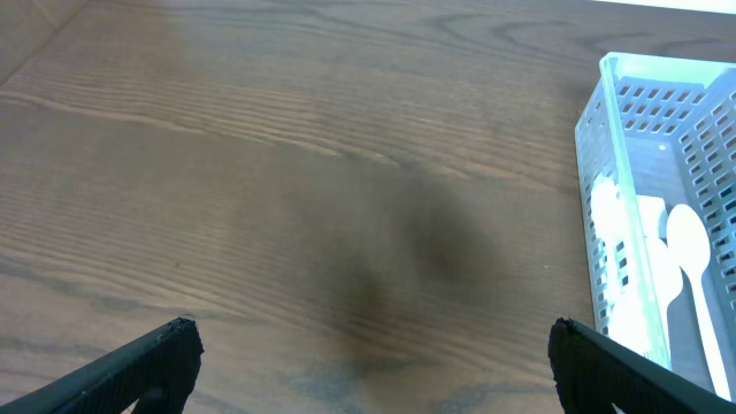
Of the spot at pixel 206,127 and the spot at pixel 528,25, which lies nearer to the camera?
the spot at pixel 206,127
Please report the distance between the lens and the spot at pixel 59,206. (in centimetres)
37.2 cm
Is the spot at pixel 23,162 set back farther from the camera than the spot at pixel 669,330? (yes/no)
yes
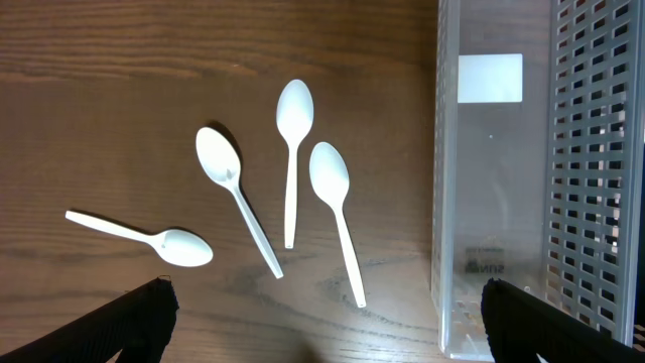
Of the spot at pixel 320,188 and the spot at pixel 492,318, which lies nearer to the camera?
the spot at pixel 492,318
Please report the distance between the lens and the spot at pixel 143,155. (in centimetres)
34.5 cm
